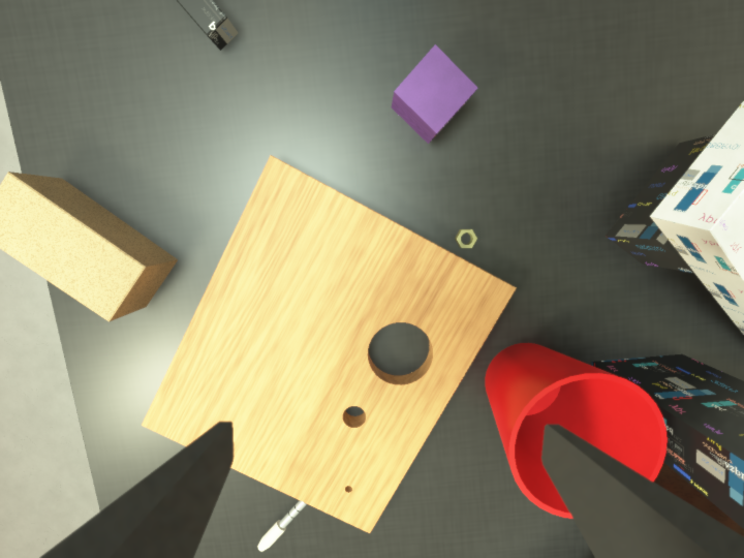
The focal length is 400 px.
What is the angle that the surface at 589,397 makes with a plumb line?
8 deg
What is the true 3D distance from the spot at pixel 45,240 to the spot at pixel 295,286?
6 in
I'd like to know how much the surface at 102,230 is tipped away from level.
89 deg
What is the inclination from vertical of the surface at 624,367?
0 deg
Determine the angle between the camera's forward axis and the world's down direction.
9 deg
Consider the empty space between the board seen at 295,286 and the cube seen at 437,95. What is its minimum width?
2 in
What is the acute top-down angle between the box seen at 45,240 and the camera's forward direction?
52 deg
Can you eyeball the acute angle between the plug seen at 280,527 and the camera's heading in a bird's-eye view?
42 deg
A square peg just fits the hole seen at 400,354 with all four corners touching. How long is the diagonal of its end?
2 in
